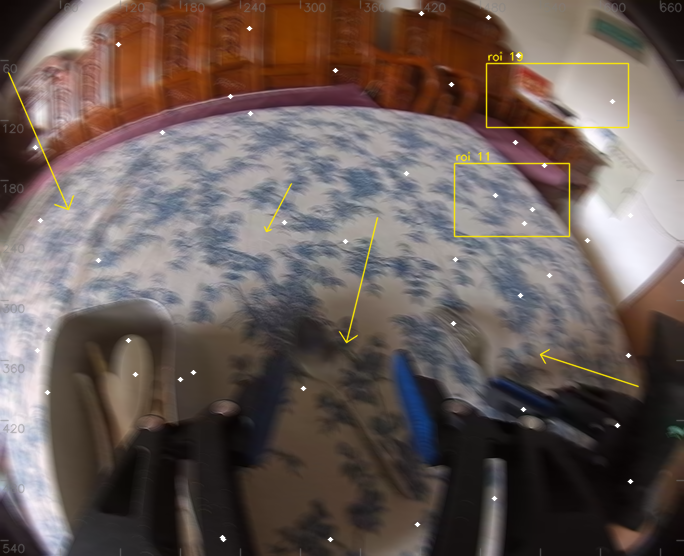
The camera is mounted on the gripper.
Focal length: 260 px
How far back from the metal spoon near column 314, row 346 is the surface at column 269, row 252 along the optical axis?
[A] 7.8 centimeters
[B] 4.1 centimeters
[B]
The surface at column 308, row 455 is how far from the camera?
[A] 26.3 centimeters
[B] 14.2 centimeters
[B]
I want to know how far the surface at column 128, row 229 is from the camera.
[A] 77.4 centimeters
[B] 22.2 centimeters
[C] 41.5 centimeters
[B]
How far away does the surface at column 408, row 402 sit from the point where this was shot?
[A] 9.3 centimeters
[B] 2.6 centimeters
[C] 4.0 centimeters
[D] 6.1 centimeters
[A]
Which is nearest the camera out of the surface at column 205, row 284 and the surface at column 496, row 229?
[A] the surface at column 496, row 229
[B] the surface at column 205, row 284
[B]
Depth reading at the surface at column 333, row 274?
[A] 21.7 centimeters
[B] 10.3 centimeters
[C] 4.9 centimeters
[A]
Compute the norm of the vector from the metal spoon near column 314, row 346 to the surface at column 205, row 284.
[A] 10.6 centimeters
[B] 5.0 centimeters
[A]
